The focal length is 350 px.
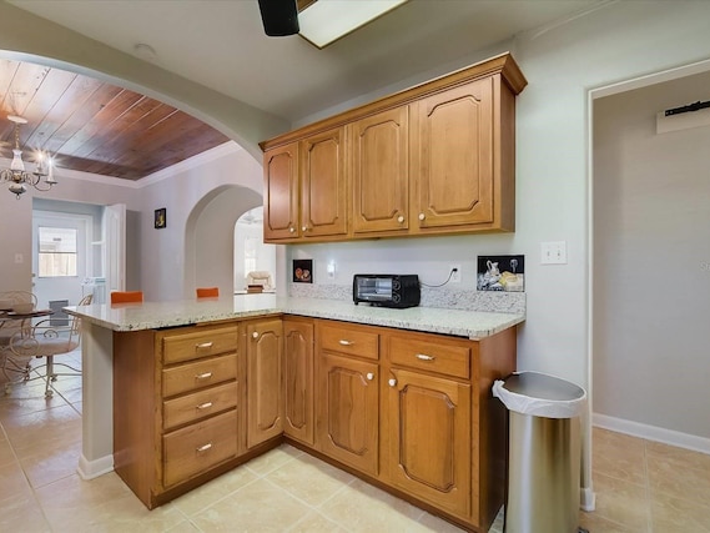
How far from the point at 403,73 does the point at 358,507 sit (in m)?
2.58

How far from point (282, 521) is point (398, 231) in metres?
1.59

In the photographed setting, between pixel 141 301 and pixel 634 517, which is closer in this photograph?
pixel 634 517

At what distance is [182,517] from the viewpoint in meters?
1.61

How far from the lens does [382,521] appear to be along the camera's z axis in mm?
1619

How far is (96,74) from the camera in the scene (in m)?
1.99

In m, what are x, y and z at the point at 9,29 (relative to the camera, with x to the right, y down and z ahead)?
(-1.72, -1.18, 1.69)

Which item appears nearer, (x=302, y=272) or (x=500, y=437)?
(x=500, y=437)

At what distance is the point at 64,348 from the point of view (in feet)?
10.6

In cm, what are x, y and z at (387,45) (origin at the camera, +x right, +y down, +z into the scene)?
(19, -130, 205)

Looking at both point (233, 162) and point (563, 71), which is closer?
point (563, 71)

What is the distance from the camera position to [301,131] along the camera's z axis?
2532 millimetres

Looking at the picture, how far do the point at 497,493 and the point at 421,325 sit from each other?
2.90 ft

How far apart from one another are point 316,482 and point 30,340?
3.28 meters

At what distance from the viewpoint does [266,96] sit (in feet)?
8.75

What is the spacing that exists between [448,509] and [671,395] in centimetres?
188

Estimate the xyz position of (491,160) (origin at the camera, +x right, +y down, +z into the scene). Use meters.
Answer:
(0.68, -0.53, 1.76)

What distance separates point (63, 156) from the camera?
4.25 meters

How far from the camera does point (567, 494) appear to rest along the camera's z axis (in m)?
1.45

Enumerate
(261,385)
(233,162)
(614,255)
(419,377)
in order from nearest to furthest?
(419,377) < (261,385) < (614,255) < (233,162)

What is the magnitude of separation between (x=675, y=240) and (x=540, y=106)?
1.37m

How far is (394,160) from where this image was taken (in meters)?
2.08

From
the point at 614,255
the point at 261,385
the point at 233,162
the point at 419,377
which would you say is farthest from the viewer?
the point at 233,162
